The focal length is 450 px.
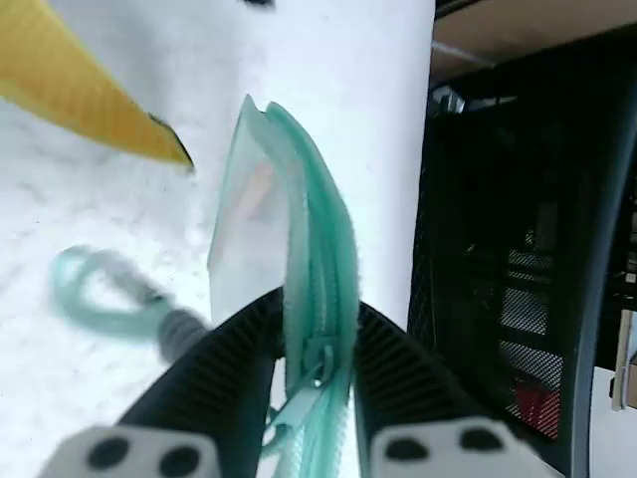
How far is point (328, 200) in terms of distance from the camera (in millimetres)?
130

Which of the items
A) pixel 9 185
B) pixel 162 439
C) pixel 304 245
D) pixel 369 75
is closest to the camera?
pixel 162 439

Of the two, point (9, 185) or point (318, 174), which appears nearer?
point (318, 174)

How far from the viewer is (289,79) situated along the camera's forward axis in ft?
1.304

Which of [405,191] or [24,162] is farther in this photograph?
[405,191]

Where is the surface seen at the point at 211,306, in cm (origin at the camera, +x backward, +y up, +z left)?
(-35.1, -5.2, 9.2)

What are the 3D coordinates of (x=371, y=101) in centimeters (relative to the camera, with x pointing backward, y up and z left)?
(-47.4, 14.6, -4.5)

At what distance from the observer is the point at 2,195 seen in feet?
0.856

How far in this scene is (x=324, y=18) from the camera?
41.7cm

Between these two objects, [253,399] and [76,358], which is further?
[76,358]

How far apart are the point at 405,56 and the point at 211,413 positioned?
1.614 feet

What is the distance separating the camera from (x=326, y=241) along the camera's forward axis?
4.94 inches

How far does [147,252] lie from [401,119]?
0.318 metres

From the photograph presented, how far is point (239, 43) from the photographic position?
0.360 metres

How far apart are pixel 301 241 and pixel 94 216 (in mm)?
227

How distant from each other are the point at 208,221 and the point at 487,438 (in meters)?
0.307

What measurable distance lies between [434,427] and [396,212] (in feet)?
1.476

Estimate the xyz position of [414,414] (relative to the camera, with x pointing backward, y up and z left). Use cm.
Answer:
(-8.9, -3.5, -1.7)

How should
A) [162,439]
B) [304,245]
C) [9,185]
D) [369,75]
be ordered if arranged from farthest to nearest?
[369,75] > [9,185] > [304,245] > [162,439]

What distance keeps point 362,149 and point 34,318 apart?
0.325m

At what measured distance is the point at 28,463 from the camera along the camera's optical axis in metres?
0.289

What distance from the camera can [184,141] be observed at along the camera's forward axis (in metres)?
0.335

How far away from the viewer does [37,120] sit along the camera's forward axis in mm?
269
